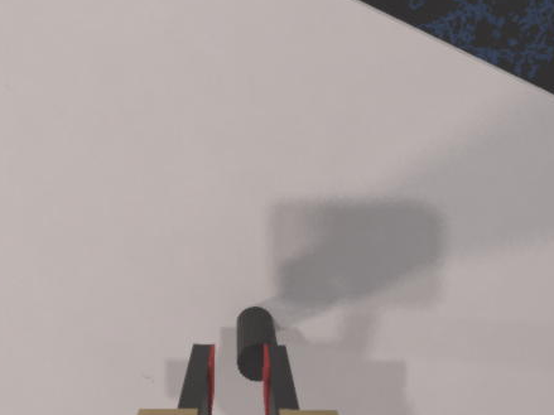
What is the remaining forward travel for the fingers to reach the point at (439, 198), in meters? Around 0.032 meters forward.
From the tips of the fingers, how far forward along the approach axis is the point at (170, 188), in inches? 1.1 inches ahead.
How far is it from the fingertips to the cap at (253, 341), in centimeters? I estimate 1.2 centimeters.
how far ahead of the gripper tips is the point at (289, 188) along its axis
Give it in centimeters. Looks like 3.0 centimeters.
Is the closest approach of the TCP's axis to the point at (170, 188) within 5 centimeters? nope
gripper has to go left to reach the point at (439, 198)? nope
